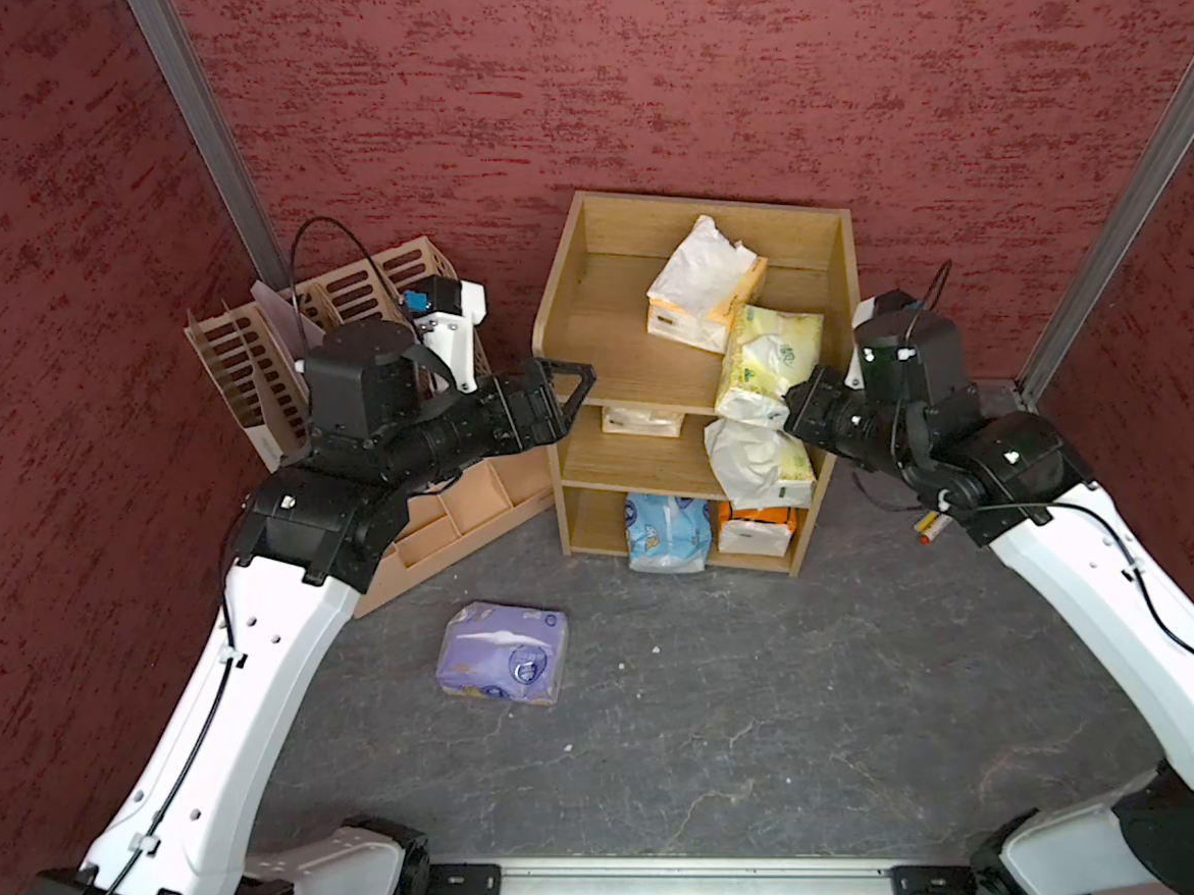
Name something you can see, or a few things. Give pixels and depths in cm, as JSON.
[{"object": "small beige tissue box", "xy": [617, 422], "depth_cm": 91.8}, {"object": "purple tissue pack", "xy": [511, 651], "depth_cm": 86.3}, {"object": "lavender paper folder", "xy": [296, 332], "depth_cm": 95.0}, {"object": "wooden slotted desk organizer", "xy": [436, 516], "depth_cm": 98.2}, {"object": "blue tissue pack", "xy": [664, 533], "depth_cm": 96.9}]
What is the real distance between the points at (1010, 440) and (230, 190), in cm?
98.2
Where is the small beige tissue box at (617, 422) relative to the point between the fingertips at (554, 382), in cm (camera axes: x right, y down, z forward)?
4.7, 2.6, 25.6
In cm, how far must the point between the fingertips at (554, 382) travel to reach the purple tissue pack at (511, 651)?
36.6
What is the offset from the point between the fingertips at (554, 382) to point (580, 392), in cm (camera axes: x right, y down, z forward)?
2.8, 1.3, -5.0
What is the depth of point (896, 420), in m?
0.514
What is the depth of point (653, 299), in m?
0.797
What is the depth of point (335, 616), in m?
0.452
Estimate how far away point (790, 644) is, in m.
0.945
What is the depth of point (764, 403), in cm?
72.2
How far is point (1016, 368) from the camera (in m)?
1.260
